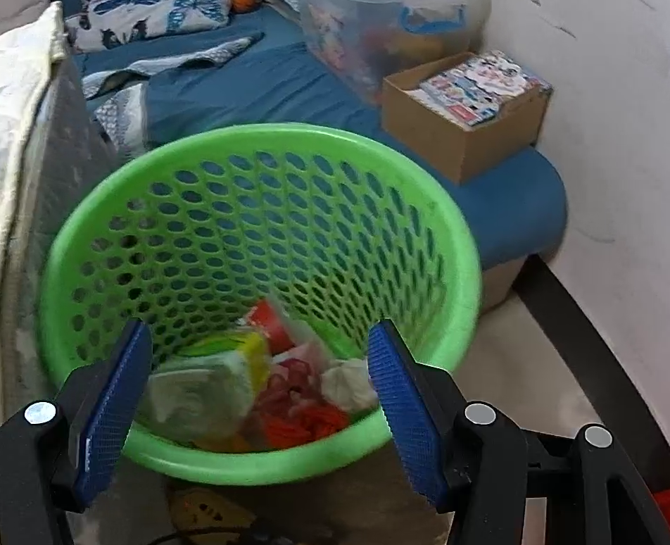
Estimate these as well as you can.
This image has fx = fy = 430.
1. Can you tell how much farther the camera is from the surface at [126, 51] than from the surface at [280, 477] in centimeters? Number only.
94.7
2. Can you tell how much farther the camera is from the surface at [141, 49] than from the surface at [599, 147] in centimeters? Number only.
47.6
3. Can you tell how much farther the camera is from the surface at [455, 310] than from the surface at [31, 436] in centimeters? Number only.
16.3
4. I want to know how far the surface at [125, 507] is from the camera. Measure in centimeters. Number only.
22.8
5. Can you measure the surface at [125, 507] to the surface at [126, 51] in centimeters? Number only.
133.1
